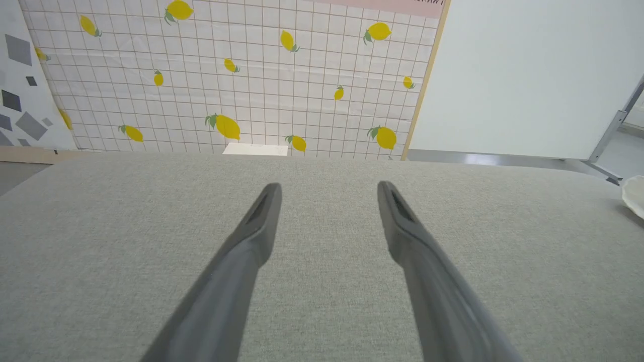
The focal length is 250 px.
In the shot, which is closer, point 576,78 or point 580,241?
point 580,241

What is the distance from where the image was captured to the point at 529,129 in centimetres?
116.4

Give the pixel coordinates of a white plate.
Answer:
(634, 196)

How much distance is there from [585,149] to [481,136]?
64.9 centimetres

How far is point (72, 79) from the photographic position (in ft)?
2.542

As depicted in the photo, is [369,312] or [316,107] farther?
[316,107]

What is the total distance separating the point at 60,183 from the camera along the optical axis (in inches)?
12.60

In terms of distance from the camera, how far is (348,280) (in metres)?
0.221

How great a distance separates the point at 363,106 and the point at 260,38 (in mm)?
402

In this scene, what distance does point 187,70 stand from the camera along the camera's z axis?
0.786 metres

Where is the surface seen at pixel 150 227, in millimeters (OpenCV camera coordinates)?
(-180, 58, 258)

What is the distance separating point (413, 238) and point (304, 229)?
0.636 feet

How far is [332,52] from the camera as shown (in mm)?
785

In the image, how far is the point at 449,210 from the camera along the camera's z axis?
0.319 metres

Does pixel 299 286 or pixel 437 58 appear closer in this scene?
pixel 299 286

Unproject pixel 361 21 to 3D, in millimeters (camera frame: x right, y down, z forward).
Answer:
(126, -460, 743)

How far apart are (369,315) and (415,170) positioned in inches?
10.89

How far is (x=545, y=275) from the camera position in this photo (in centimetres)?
24.0

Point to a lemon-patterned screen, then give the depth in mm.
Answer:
(226, 76), 803 mm
